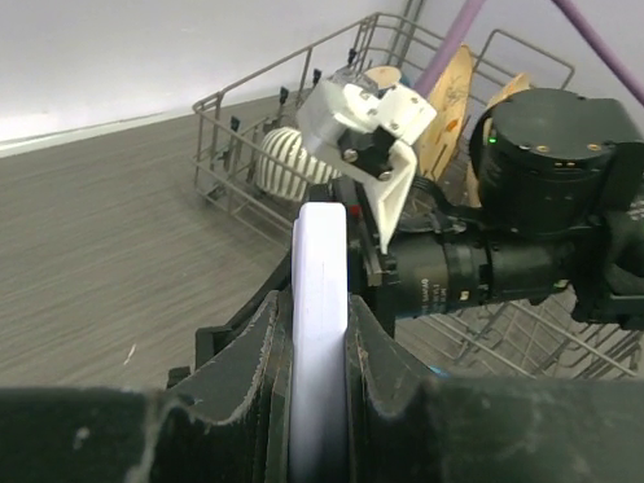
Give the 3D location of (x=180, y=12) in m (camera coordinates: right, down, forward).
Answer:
(-0.195, -0.317, 0.701)

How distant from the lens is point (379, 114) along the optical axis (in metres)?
0.215

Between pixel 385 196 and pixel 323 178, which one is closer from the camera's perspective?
pixel 385 196

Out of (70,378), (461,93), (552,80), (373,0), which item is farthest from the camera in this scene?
(373,0)

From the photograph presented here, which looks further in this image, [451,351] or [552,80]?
[552,80]

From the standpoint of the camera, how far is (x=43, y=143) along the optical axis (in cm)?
66.5

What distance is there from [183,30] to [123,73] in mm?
104

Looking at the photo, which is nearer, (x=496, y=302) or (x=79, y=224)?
(x=496, y=302)

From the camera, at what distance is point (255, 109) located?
819 millimetres

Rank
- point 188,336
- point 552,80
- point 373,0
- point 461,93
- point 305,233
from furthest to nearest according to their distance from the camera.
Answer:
point 373,0
point 552,80
point 461,93
point 188,336
point 305,233

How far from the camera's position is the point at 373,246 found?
24.9 cm

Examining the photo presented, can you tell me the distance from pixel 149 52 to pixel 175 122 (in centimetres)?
10.1

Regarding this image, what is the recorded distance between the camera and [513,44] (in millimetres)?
849

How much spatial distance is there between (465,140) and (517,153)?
64.8cm

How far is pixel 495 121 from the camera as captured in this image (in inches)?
9.21

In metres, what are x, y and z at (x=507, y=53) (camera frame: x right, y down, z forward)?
(0.318, -0.322, 0.863)

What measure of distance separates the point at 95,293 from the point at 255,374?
51.1cm

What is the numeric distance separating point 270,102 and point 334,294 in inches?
30.40

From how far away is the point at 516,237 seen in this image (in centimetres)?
27.2

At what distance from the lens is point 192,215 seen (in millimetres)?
643

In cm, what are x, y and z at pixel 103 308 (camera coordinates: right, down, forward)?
(-22.8, 7.0, 53.0)

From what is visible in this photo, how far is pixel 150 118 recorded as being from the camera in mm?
761

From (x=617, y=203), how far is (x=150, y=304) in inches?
17.83
